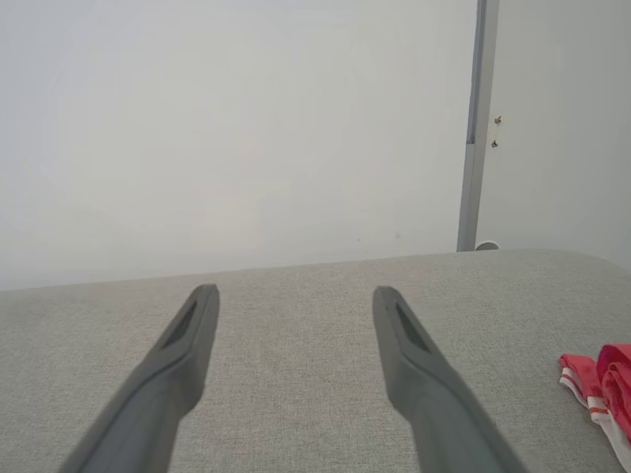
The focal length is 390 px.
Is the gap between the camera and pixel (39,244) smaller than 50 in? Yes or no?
yes

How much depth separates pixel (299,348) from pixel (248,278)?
By about 4.7 in.

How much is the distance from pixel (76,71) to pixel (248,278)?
Estimated: 15.2 in.

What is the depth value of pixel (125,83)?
21.0 in or so.

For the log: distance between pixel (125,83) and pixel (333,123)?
I'd say 12.1 in.

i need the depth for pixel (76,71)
Around 20.5 in.

